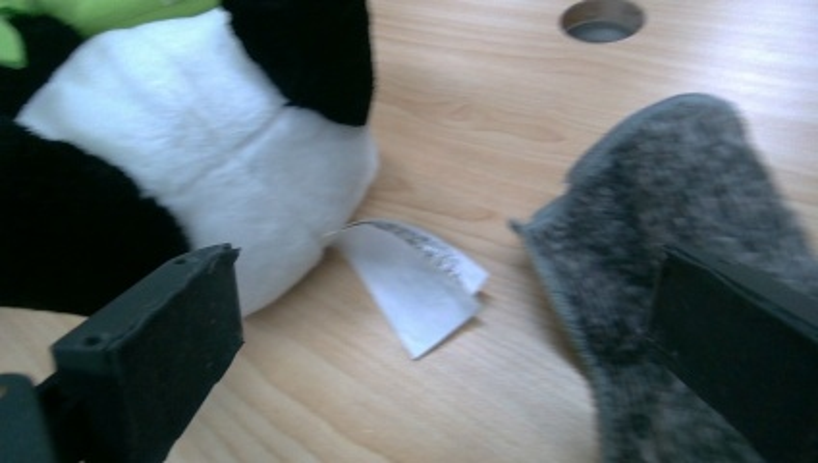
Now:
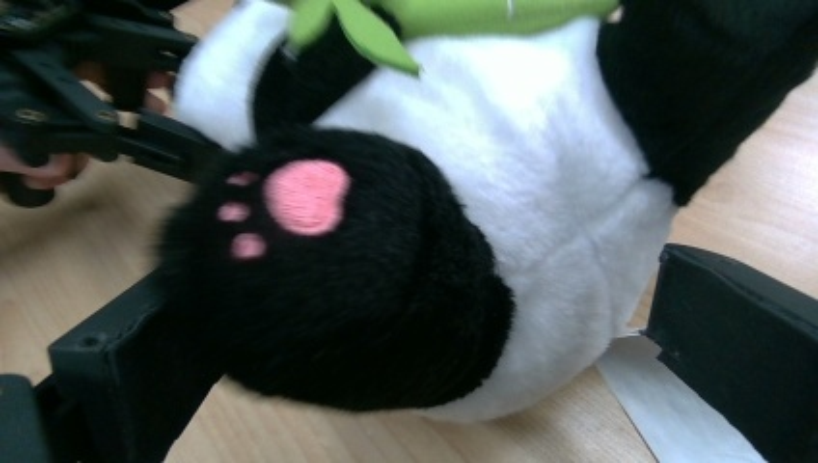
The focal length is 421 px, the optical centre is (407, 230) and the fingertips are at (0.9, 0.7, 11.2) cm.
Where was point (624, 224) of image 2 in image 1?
[272, 145]
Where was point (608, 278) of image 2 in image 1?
[273, 188]
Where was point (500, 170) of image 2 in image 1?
[136, 123]
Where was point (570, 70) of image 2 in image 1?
[208, 37]
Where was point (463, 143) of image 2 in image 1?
[105, 109]
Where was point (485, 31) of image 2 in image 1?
[153, 19]
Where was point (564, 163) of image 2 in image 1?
[195, 108]
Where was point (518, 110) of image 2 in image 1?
[146, 77]
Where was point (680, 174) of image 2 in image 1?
[311, 99]
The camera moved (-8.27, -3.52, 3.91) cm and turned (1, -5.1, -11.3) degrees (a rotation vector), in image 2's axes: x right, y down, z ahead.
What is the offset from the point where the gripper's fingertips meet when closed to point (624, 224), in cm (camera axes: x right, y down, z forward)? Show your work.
In image 1: (272, 145)
Lens distortion: small
Corrected for the turn = (272, 145) rotated by (-1, 5.1, 11.3) degrees = (330, 134)
Shift in x = 330 - 624 = -294 px
Pixels from centre = 330 - 407 = -77 px
Depth = (focal length × move right - pixels from centre × move ahead) / shift = (421 × (-8.27) - (-77) × 3.91) / (-294) = (-3481.67 - (-301.07)) / (-294) = -3180.6 / (-294) = 10.8 cm
Right of the camera = (x - centre x) × depth / focal length = (624 - 407) × 10.8 / 421 = 5.6 cm
Down from the camera = (y - centre y) × depth / focal length = (224 - 230) × 10.8 / 421 = -0.2 cm
Offset = (right, down, depth) - fingertips = (5.6, -0.2, 10.8) - (0.9, 0.7, 11.2) = (4.7, -0.9, -0.4) cm
Between the fingers? maybe
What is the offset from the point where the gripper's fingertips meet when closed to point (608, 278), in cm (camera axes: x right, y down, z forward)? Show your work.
In image 1: (273, 188)
Lens distortion: small
Corrected for the turn = (273, 188) rotated by (-1, 5.1, 11.3) degrees = (323, 175)
Shift in x = 323 - 608 = -285 px
Pixels from centre = 323 - 407 = -84 px
Depth = (focal length × move right - pixels from centre × move ahead) / shift = (421 × (-8.27) - (-84) × 3.91) / (-285) = (-3481.67 - (-328.44)) / (-285) = -3153.23 / (-285) = 11.1 cm
Right of the camera = (x - centre x) × depth / focal length = (608 - 407) × 11.1 / 421 = 5.3 cm
Down from the camera = (y - centre y) × depth / focal length = (278 - 230) × 11.1 / 421 = 1.3 cm
Offset = (right, down, depth) - fingertips = (5.3, 1.3, 11.1) - (0.9, 0.7, 11.2) = (4.4, 0.6, -0.1) cm
Between the fingers? maybe
